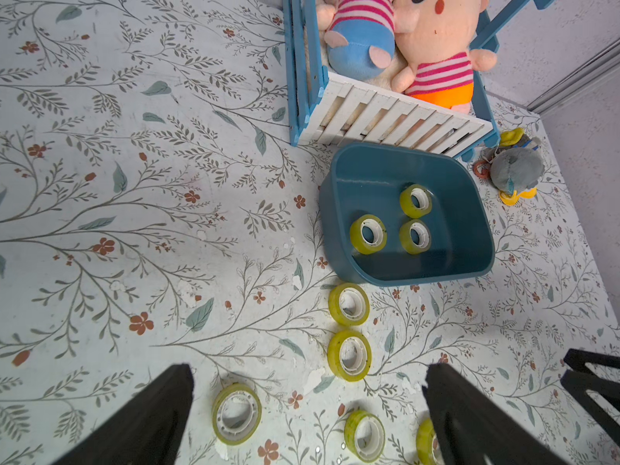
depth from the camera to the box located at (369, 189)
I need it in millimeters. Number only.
391
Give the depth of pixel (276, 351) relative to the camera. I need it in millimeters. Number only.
279
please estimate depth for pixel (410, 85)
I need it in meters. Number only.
0.383
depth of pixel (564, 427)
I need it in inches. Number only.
16.1
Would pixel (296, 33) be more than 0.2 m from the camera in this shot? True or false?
True.
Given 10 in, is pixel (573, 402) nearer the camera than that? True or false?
False.
